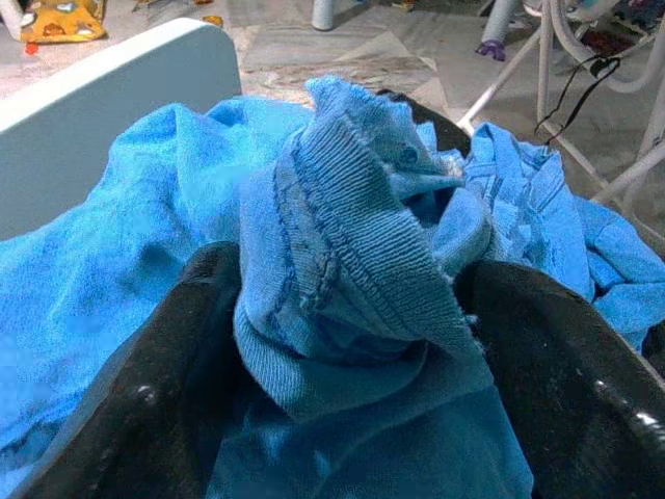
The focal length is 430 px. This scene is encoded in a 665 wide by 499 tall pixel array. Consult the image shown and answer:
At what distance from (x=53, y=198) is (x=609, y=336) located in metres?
0.295

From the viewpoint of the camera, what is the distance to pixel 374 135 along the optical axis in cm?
8.9

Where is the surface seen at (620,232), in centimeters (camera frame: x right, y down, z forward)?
(15.5, -0.9, 23.1)

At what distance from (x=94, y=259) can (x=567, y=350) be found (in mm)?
100

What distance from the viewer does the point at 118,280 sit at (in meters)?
0.099

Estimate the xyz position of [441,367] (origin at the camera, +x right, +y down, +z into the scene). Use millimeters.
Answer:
(23, 26, 94)

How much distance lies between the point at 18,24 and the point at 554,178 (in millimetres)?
1489

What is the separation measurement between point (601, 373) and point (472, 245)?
40 millimetres

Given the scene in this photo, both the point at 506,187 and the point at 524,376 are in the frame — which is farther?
the point at 506,187

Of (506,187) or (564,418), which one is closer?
(564,418)

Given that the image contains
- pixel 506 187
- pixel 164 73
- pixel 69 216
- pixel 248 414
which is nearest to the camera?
pixel 248 414

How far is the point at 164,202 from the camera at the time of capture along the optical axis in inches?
4.27

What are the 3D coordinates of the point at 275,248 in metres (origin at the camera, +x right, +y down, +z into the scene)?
(-0.011, 0.000, 0.072)

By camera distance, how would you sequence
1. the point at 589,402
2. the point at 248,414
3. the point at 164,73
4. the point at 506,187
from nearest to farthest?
the point at 589,402
the point at 248,414
the point at 506,187
the point at 164,73

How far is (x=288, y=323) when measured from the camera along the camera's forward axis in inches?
2.78

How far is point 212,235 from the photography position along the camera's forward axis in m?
0.102

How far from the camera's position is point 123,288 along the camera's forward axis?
0.326 ft

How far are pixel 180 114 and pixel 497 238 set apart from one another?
0.308 ft

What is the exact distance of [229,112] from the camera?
0.138 m

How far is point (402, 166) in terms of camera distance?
0.317 feet

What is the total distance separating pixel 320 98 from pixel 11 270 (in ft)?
0.281

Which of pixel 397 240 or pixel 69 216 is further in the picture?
pixel 69 216

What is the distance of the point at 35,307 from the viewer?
0.323ft
